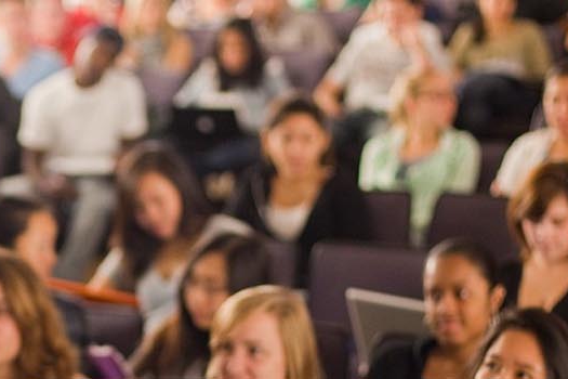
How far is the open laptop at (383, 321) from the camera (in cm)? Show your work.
Edges: (362, 289), (362, 373)
Physical size ≈ 17.0 cm
Apparent size = 373 - 289 = 84 px
Focal length ≈ 2070 px
Distance = focal length * physical size / apparent size = 2070 * 17.0 / 84 = 418.9 cm
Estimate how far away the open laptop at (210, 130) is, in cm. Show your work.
Edges: (166, 132), (244, 132)
Physical size ≈ 26.6 cm
Apparent size = 244 - 166 = 78 px
Distance = focal length * physical size / apparent size = 2070 * 26.6 / 78 = 705.9 cm
